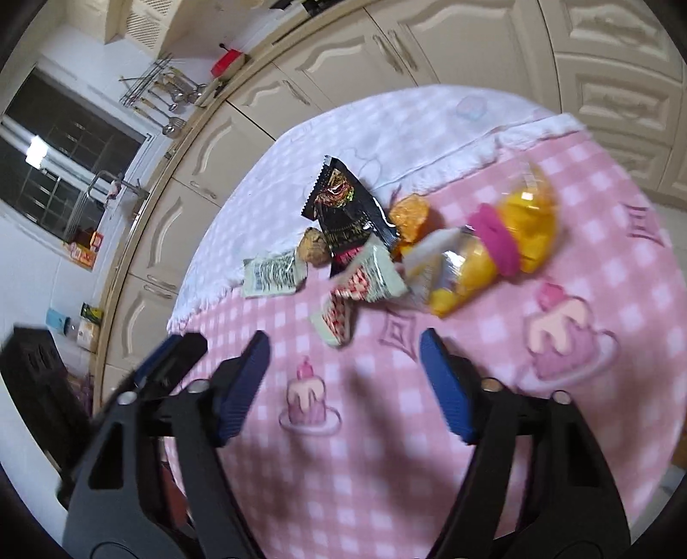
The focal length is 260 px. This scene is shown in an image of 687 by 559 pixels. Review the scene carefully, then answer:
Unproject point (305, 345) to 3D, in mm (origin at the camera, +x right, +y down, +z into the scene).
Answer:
(-28, 55, 176)

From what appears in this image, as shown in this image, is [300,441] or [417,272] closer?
[417,272]

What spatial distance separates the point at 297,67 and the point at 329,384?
90.6 cm

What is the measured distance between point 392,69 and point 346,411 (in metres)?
0.787

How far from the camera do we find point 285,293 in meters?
0.207

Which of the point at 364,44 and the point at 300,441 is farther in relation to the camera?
the point at 364,44

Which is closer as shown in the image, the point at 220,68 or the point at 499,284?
the point at 499,284

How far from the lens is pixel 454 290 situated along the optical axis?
0.382ft

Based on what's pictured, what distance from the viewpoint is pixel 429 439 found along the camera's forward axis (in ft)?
0.342

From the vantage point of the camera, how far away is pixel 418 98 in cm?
20.5

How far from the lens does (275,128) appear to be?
1081 mm

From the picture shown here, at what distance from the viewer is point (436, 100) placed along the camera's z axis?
0.190 m

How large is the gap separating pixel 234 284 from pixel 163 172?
3.165 feet

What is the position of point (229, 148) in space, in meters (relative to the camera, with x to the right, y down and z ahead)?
(-0.520, -0.520, 1.028)

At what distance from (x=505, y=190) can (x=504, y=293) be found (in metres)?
0.061

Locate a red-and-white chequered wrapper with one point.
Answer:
(343, 311)

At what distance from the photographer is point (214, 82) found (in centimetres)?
115.5

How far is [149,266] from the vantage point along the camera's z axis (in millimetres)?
862

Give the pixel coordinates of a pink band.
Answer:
(493, 249)
